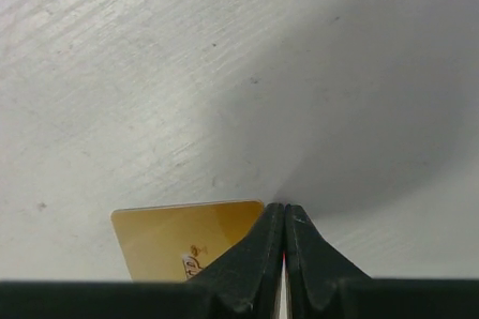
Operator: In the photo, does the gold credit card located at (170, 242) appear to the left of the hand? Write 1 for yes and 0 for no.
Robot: 1
